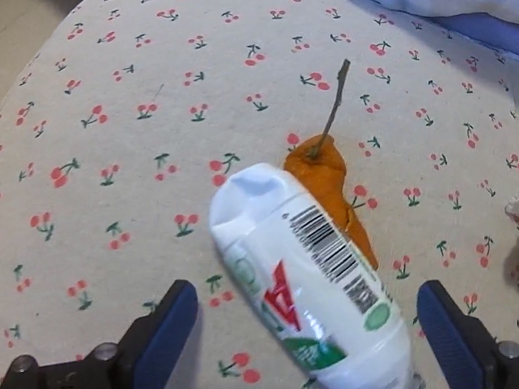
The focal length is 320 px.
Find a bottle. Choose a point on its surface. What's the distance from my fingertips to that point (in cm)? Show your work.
Where the fingertips would meet: pixel (306, 284), depth ≈ 13.1 cm
Bottle: pixel (309, 283), depth ≈ 11.0 cm
Forward = object depth − fingertip depth = 11.0 − 13.1 = -2.1 cm
Right of the fingertips ≈ 0.1 cm
Down from the fingertips ≈ -0.6 cm
Distance = √(forward² + right² + down²) = √((-2.1)² + 0.1² + (-0.6)²) = 2.2 cm
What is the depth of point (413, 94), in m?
0.197
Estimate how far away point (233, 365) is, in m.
0.120
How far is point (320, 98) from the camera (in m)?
0.178
